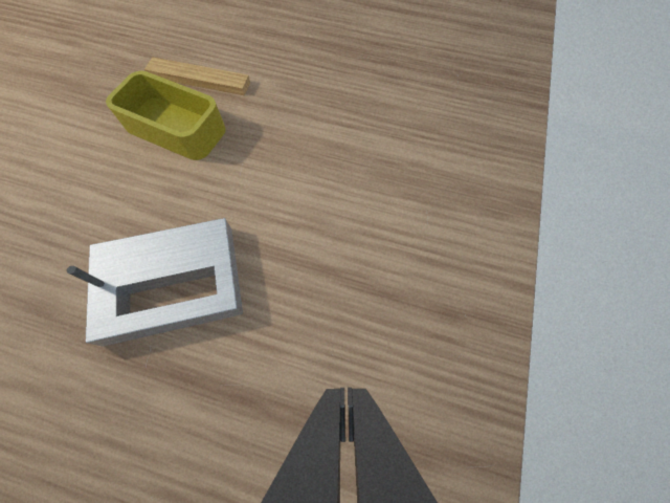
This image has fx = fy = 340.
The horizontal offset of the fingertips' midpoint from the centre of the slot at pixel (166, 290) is 132 millimetres.
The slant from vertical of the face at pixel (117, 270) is 90 degrees.
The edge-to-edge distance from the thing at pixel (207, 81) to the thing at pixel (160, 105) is 22 millimetres.
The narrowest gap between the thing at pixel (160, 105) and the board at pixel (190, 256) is 70 millimetres.
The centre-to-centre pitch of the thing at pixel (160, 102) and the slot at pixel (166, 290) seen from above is 156 millimetres.
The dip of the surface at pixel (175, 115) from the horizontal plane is 0 degrees.
